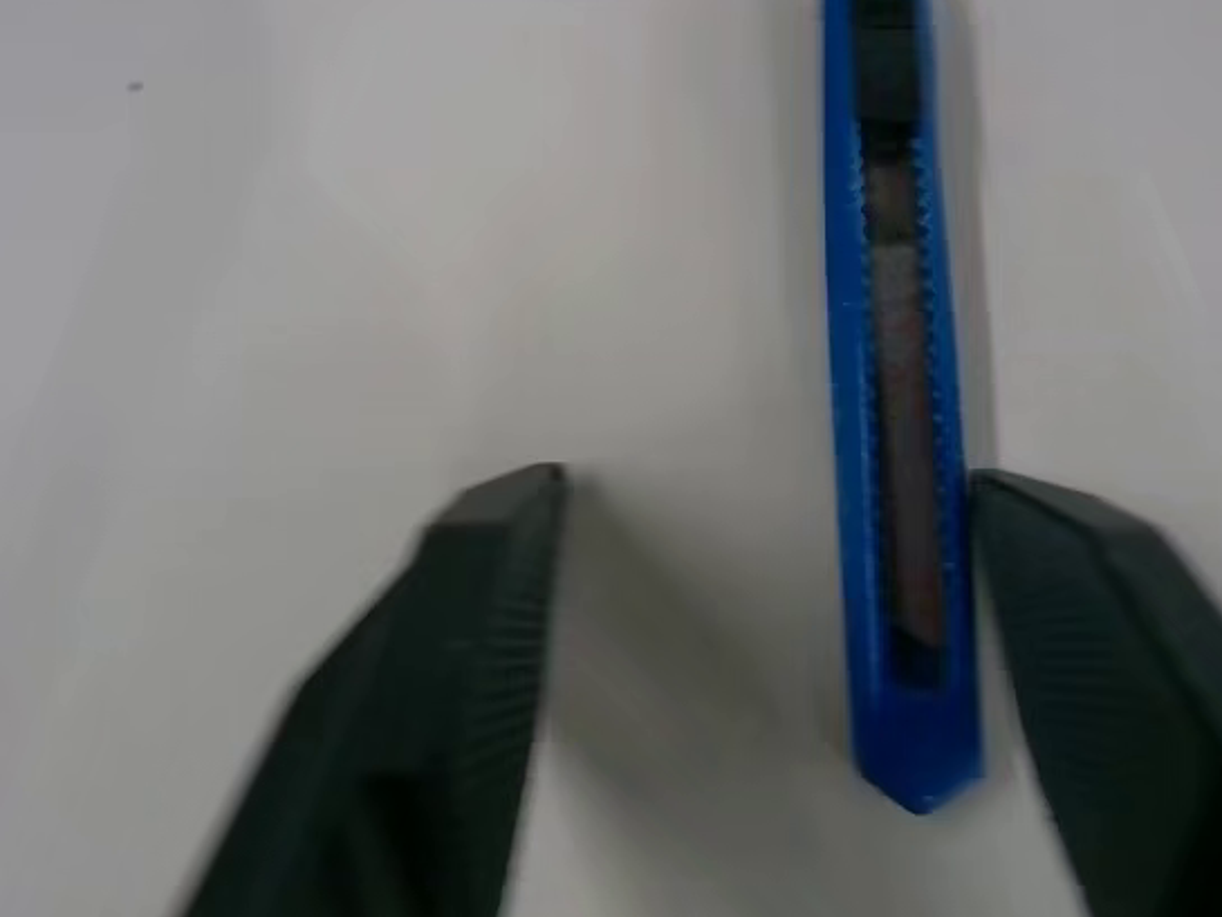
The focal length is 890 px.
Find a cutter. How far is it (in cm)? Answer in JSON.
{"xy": [898, 373], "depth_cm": 9.8}
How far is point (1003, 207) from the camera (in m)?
0.11
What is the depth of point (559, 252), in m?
0.10
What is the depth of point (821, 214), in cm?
10.6
